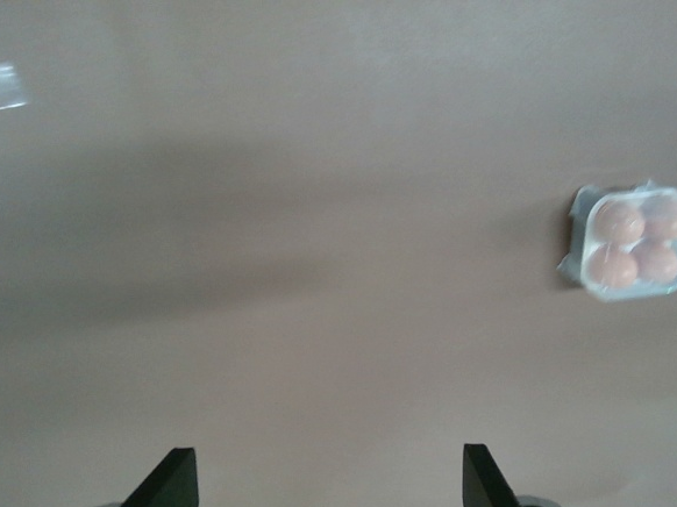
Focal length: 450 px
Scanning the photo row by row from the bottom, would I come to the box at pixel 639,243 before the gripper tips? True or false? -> False.
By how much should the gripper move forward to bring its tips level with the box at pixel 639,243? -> 289 mm.
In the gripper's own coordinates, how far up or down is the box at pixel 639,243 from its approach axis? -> 78 mm up.
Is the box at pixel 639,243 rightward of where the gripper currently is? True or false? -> True.
